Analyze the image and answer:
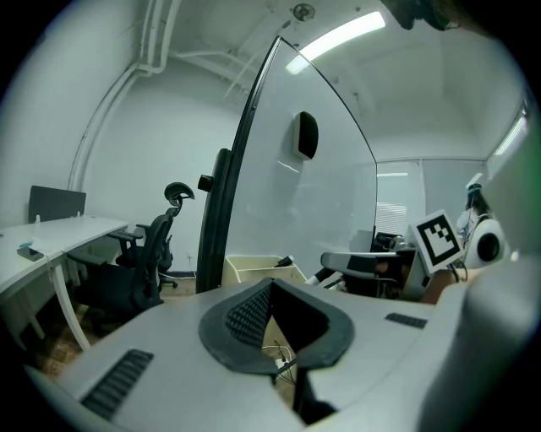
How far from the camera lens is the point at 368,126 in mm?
1976

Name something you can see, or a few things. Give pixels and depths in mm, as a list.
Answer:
- whiteboard marker [286, 261]: 229 mm

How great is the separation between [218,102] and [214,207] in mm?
2518

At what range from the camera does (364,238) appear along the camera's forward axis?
0.71 m

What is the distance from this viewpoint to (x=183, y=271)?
159.1 cm

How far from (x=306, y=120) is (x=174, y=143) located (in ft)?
6.39

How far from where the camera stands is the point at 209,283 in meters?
0.18

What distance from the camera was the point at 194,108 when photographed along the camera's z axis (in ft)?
4.71

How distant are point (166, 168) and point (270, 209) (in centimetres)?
187.2

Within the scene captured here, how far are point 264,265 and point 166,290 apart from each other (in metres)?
1.80

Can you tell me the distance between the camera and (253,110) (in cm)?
20.4

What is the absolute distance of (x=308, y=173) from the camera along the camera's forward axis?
30.8 centimetres

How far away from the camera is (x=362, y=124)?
2071mm

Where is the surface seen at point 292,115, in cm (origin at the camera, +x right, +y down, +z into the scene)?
(5.7, -25.1, 26.5)

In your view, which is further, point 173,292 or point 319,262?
point 173,292

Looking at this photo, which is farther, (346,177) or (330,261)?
(346,177)

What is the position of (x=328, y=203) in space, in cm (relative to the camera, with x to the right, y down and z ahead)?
(18.4, -3.9, 37.9)

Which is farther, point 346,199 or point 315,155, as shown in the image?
point 346,199
